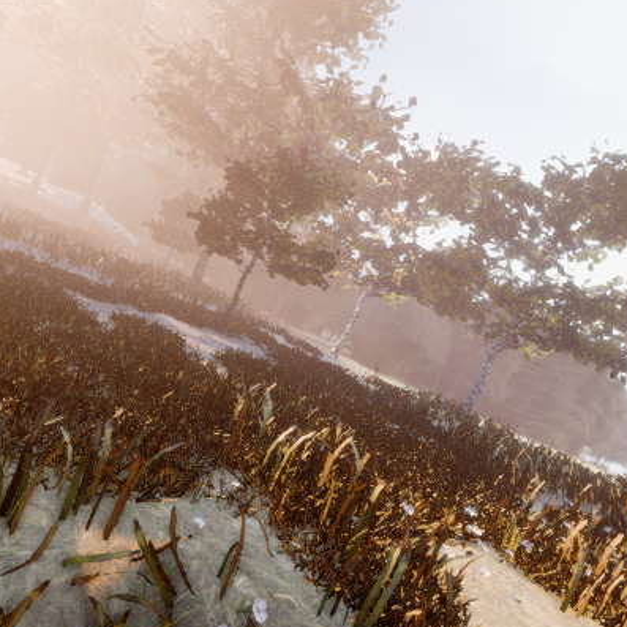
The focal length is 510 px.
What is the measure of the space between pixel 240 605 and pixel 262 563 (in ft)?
2.88

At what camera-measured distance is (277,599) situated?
5320 millimetres

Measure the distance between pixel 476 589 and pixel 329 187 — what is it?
1816 centimetres

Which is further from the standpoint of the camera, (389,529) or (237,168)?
(237,168)

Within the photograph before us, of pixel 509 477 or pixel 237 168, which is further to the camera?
pixel 237 168

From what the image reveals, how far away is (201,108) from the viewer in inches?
1244

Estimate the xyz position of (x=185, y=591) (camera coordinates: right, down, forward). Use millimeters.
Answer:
(-1266, 2678, 4837)

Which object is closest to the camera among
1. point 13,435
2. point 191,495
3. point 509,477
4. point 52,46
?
point 13,435

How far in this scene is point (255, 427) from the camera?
10.1m

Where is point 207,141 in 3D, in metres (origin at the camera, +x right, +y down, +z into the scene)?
(-7.62, -12.16, 34.48)

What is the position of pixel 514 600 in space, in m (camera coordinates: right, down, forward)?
(2.84, 4.20, 8.09)

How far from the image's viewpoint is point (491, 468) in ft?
54.6

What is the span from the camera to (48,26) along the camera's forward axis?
37.4m

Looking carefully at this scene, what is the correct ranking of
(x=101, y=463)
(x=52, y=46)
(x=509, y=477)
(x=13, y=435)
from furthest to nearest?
(x=52, y=46), (x=509, y=477), (x=13, y=435), (x=101, y=463)

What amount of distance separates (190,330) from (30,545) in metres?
15.8

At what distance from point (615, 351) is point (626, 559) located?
2108 centimetres

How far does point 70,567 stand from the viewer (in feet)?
14.4

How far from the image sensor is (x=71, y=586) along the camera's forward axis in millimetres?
4317

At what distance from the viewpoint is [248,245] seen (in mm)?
21422

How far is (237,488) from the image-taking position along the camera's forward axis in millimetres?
6739

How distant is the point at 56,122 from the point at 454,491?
66915 mm

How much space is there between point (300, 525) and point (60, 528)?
11.3 ft

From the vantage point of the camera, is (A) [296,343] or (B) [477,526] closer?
(B) [477,526]
